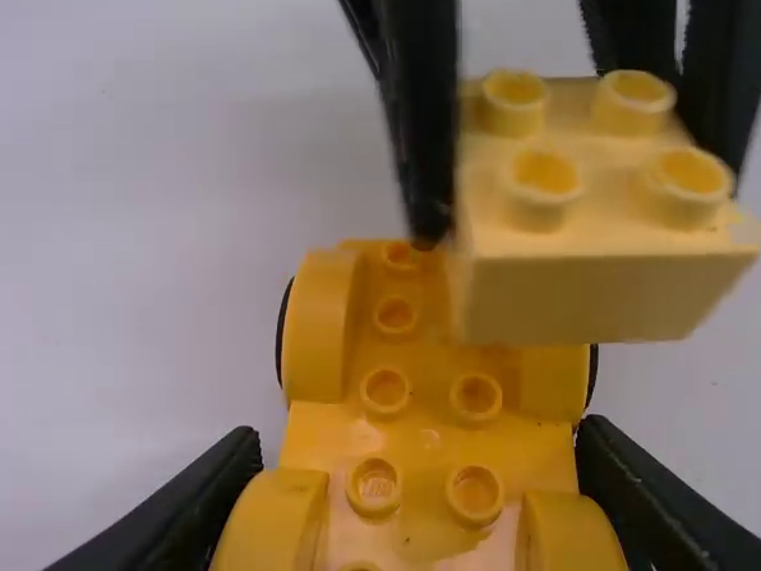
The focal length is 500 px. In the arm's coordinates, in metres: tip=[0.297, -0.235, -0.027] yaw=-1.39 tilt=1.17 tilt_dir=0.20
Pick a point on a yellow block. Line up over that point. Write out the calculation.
Yellow block: pixel (602, 231)
Where the gripper would land: (413, 450)
Gap right in the image ≈ 0.024 m
Gap up in the image ≈ 0.003 m
Image right, in the arm's axes = (cos(yaw), sin(yaw)) = (cos(-1.39), sin(-1.39)) = (0.180, -0.984)
Image up, in the arm's axes = (-sin(yaw), cos(yaw)) = (0.984, 0.180)
Move = gap right × image right + gap up × image up = 0.024 × (0.180, -0.984) + 0.003 × (0.984, 0.180) = (0.007, -0.023) m
Target = tip + move = (0.297, -0.235) + (0.007, -0.023) = (0.304, -0.258) m
Distance to move = √(0.007² + (-0.023)²) = 0.024 m
Lined up to begin with (within 0.02 m)? 0.024 ≥ 0.02, so no
